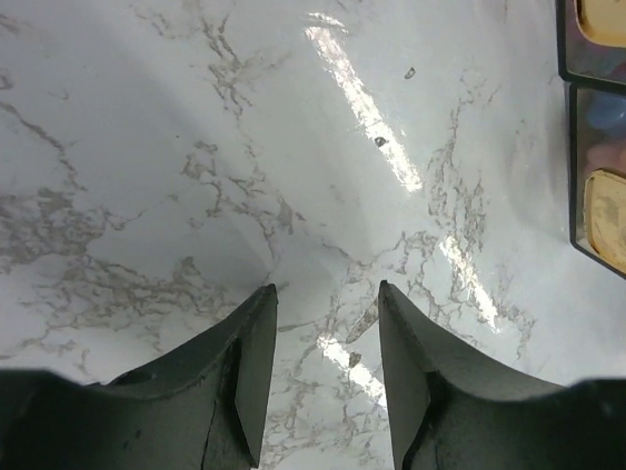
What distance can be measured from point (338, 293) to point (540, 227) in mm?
94

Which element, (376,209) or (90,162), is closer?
(90,162)

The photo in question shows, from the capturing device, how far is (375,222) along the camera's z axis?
156 mm

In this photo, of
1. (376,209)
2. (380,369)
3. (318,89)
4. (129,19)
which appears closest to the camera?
(129,19)

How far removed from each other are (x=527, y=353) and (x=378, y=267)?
0.114 m

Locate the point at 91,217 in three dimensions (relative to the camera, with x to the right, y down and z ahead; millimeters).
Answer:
(-63, -5, 126)

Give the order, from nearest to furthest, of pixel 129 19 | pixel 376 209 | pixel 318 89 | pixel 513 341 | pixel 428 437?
pixel 428 437, pixel 129 19, pixel 318 89, pixel 376 209, pixel 513 341

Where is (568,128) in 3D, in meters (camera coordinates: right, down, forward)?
(0.099, -0.041, 0.164)

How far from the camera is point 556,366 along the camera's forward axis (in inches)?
9.20

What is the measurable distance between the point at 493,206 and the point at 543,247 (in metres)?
0.040

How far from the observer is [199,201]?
0.134 meters

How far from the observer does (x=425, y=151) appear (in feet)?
0.491

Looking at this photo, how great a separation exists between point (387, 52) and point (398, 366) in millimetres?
91

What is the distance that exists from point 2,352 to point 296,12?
133 mm

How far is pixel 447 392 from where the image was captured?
0.062m

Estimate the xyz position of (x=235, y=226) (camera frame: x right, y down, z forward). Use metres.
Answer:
(-0.025, -0.003, 0.141)

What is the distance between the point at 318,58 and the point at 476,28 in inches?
2.10

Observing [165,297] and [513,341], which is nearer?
[165,297]

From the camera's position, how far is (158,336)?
0.150 m

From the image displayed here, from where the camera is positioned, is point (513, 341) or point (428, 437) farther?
point (513, 341)

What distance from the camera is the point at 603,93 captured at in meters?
0.141

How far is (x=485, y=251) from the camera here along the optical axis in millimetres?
179

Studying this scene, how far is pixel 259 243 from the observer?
146 millimetres
